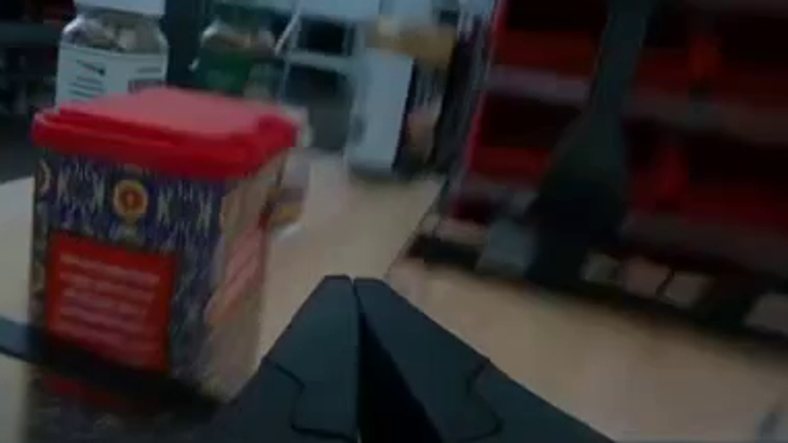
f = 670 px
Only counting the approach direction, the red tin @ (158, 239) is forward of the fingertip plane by 0.031 m.
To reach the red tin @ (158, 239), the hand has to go left.
